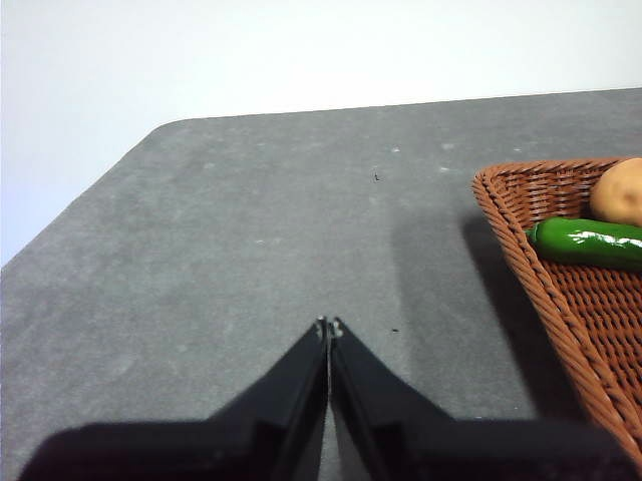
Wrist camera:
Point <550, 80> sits 71.1 cm from the camera.
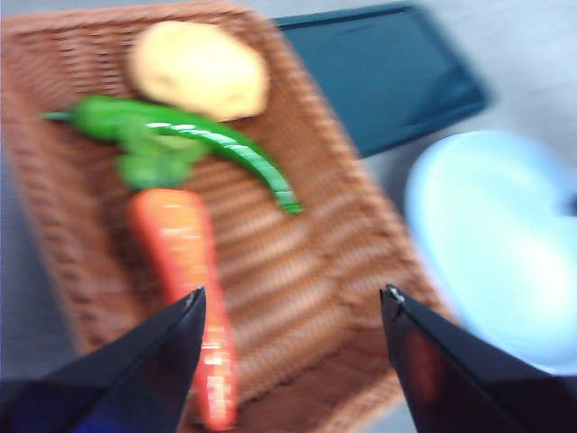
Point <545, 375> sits 6.8 cm from the camera.
